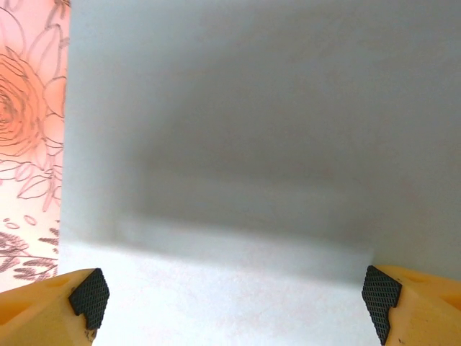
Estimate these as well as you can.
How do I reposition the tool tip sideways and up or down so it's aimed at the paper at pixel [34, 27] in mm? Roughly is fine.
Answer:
Left: 71 millimeters, then up: 77 millimeters.
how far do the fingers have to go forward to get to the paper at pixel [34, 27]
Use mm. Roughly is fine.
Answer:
About 42 millimeters.
